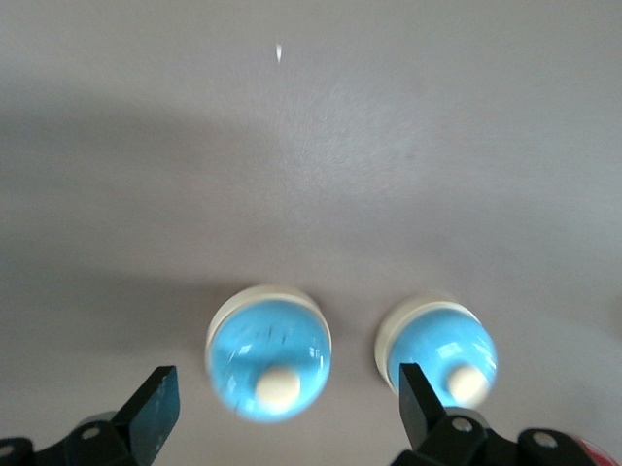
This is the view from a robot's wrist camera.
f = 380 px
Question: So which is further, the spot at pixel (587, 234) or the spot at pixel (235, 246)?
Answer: the spot at pixel (587, 234)

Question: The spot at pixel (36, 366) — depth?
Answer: 17.9 cm

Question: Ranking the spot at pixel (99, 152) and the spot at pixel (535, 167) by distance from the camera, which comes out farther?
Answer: the spot at pixel (535, 167)

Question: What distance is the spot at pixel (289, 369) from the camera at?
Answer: 16.4 cm

